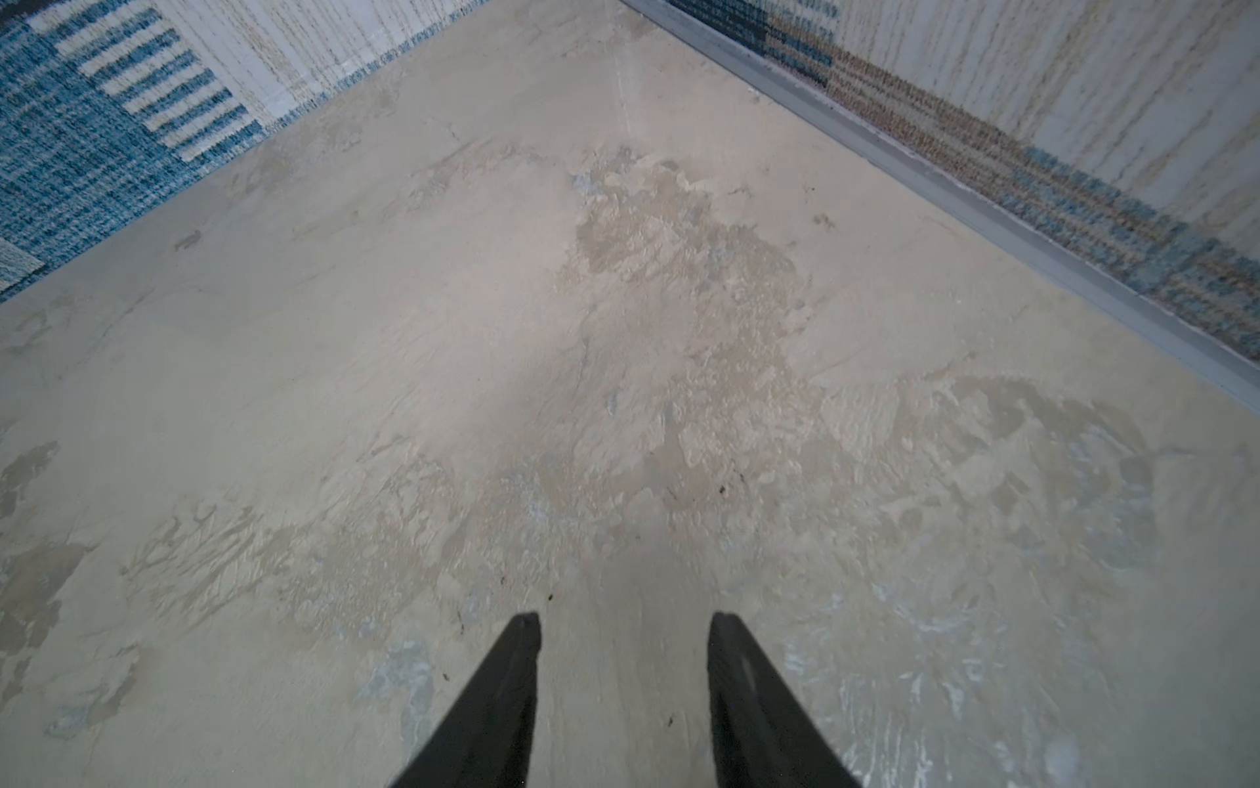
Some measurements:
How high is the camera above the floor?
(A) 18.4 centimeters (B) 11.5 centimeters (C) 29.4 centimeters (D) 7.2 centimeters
A

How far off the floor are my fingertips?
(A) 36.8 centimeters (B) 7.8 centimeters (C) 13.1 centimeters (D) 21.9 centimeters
B

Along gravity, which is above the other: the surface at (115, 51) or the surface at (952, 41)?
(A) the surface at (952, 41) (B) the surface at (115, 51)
B

